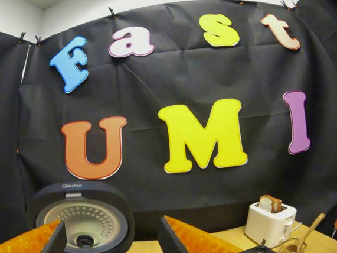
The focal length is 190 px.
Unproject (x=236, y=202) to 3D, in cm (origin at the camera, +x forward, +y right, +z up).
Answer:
(65.7, 29.2, -31.9)

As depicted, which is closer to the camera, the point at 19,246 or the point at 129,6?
the point at 19,246

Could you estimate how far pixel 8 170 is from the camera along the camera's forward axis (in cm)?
61.7

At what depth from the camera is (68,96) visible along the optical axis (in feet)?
2.589

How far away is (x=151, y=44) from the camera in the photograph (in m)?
0.777

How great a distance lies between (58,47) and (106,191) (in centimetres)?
99.2

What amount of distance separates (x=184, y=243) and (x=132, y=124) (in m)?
0.664

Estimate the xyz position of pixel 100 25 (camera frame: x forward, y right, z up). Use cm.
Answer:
(84.7, -32.1, 64.4)

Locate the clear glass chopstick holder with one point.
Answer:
(291, 250)

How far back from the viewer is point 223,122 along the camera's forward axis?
0.687m

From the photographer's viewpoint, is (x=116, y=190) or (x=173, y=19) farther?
(x=173, y=19)

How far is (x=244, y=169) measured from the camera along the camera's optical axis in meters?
0.665

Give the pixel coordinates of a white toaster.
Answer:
(269, 224)

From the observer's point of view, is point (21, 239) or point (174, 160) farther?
point (174, 160)

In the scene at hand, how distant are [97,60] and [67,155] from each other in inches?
20.98

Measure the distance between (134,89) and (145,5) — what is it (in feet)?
2.283

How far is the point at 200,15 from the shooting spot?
764 millimetres

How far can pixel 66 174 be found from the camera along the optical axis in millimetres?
683

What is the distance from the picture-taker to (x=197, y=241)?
101mm

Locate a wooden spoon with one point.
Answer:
(308, 232)
